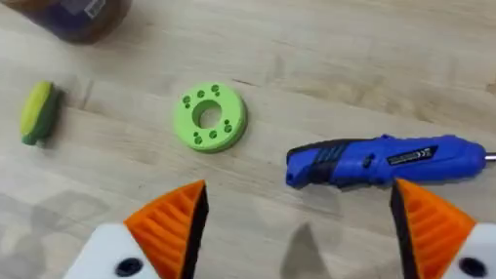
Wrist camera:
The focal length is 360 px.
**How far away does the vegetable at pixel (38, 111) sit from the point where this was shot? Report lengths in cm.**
46.3 cm

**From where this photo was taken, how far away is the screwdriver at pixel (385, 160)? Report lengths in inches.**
14.3 in

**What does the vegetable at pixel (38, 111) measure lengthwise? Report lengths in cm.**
8.8 cm

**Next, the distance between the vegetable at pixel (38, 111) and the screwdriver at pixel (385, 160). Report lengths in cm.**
44.0 cm

